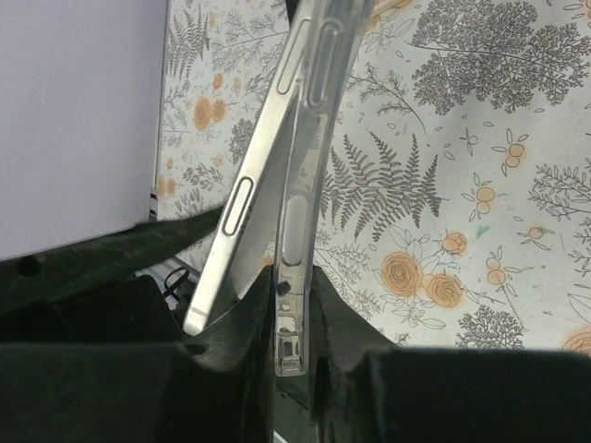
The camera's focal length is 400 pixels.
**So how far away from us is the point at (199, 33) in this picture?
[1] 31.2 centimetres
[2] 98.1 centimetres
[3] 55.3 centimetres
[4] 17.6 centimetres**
3

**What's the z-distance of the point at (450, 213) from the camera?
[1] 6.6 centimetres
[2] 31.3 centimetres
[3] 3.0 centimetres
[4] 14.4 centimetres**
2

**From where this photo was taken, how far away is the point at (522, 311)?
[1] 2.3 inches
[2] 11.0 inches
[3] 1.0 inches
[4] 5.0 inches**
2

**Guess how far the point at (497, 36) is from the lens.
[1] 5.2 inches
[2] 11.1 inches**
2

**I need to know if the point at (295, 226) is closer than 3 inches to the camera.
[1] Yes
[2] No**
2

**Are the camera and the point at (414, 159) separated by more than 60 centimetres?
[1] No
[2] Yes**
1

